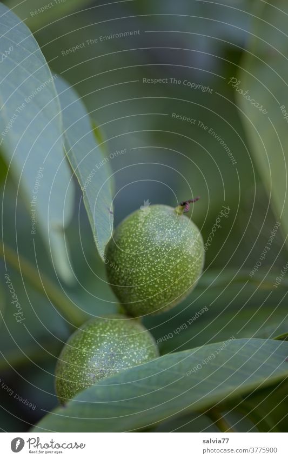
From the image, the width of the green walnut at (154, 259) is estimated at 0.036m.
The green walnut at (154, 259) lies at a distance from the green leaf at (88, 164) of about 0.043m.
